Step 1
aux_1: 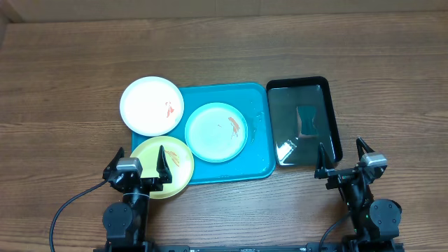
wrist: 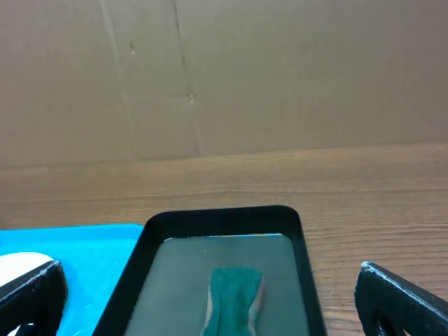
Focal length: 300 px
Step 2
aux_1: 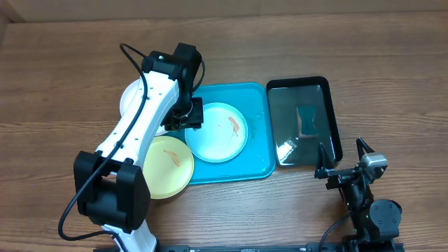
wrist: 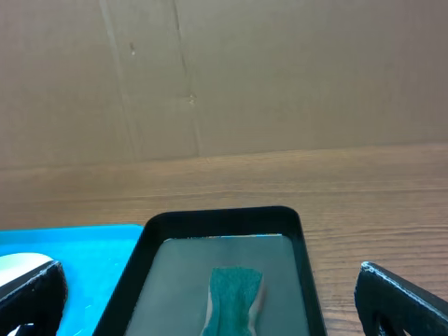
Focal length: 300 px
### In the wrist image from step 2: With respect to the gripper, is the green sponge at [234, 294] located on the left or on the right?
Right

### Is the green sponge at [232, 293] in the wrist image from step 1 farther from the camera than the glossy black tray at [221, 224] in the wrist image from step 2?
No

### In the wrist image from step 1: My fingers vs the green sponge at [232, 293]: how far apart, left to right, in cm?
2 cm to the right

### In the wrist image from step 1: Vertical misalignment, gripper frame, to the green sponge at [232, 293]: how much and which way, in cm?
15 cm down

